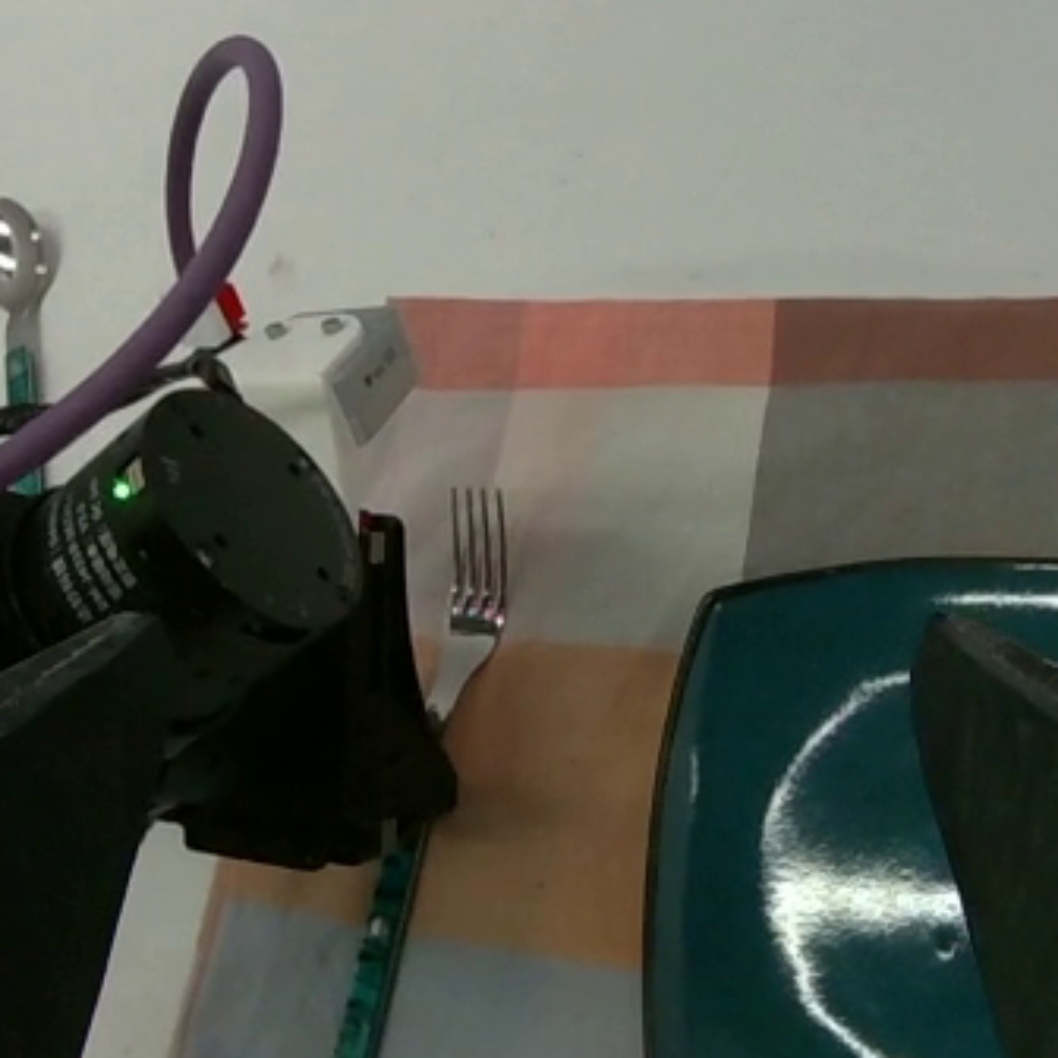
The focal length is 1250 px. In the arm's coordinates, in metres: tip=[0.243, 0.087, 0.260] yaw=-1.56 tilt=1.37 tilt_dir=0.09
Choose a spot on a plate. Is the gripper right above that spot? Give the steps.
Plate: at (820, 1050)
Going straight down, the gripper lands at: (846, 926)
Error right in the picture ≈ -0.010 m
Error up in the picture ≈ -0.032 m
Picture right, in the arm's axes = (cos(yaw), sin(yaw)) = (cos(-1.56), sin(-1.56)) = (0.011, -1.000)
Picture up, in the arm's axes = (-sin(yaw), cos(yaw)) = (1.000, 0.011)
Move = error right · picture right + error up · picture up = -0.010 · (0.011, -1.000) + (-0.032) · (1.000, 0.011) = (-0.032, 0.010) m
Goal = tip + move = (0.243, 0.087) + (-0.032, 0.010) = (0.211, 0.097) m
Distance to move = √((-0.032)² + 0.010²) = 0.034 m
Lined up (within 0.02 m)? 0.034 ≥ 0.02, so no
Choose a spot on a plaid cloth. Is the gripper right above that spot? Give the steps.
Plaid cloth: at (681, 451)
Going straight down, the gripper lands at: (846, 926)
Error right in the picture ≈ -0.043 m
Error up in the picture ≈ 0.169 m
Picture right, in the arm's axes = (cos(yaw), sin(yaw)) = (cos(-1.56), sin(-1.56)) = (0.011, -1.000)
Picture up, in the arm's axes = (-sin(yaw), cos(yaw)) = (1.000, 0.011)
Move = error right · picture right + error up · picture up = -0.043 · (0.011, -1.000) + 0.169 · (1.000, 0.011) = (0.169, 0.045) m
Goal = tip + move = (0.243, 0.087) + (0.169, 0.045) = (0.412, 0.132) m
Distance to move = √(0.169² + 0.045²) = 0.175 m
Lined up (within 0.02 m)? 0.175 ≥ 0.02, so no
